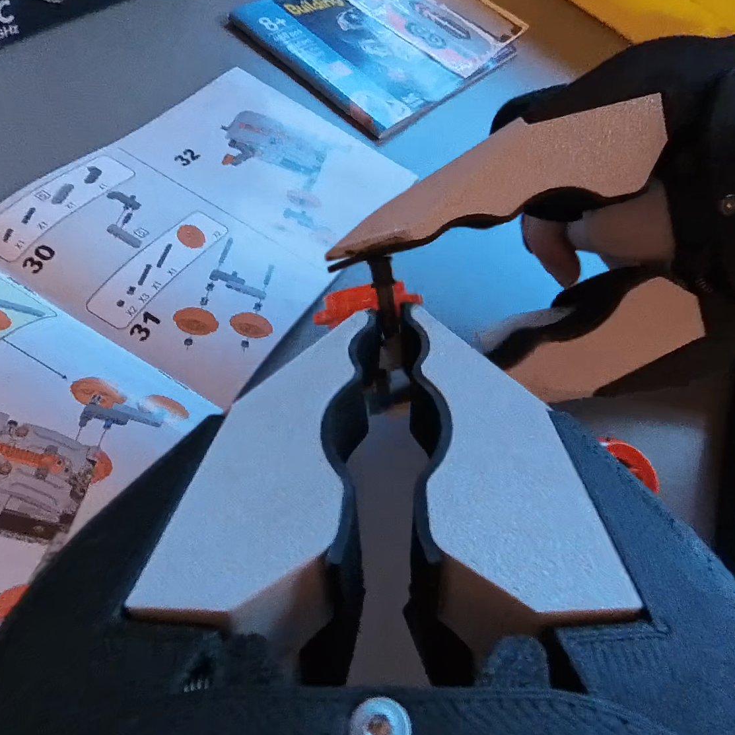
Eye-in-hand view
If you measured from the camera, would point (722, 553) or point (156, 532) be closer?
point (156, 532)

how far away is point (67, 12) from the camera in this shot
11.4 inches

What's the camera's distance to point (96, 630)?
2.6 inches

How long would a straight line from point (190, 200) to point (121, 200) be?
1.1 inches

